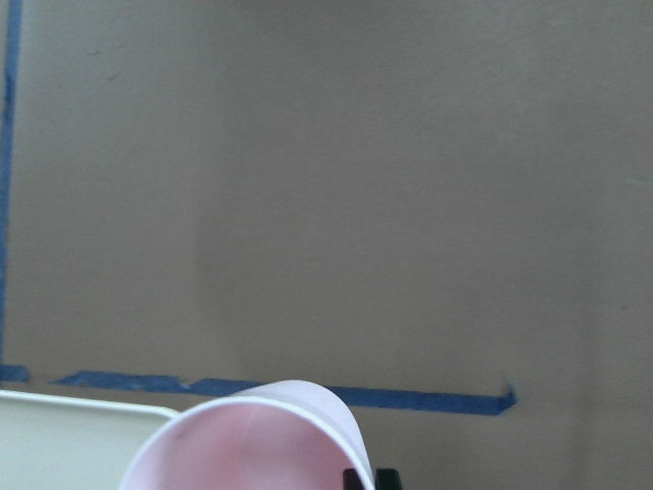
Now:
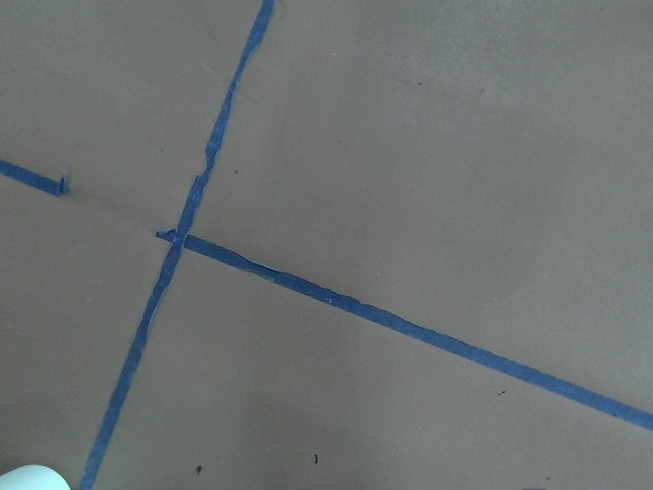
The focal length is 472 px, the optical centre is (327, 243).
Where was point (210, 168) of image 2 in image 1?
out of view
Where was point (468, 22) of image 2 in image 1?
out of view
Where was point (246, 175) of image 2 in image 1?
out of view
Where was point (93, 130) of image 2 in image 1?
[515, 311]
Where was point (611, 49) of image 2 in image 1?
out of view
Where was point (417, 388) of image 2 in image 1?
out of view
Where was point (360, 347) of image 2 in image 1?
out of view
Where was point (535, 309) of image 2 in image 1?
out of view
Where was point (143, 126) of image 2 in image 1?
[583, 284]
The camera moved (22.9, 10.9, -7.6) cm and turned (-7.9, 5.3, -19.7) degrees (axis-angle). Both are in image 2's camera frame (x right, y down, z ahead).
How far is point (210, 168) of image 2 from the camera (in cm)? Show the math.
In image 1: out of view, so can't triangulate
Depth ~ 32.9 cm
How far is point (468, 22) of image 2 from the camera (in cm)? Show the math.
In image 1: out of view, so can't triangulate
Depth ~ 31.7 cm
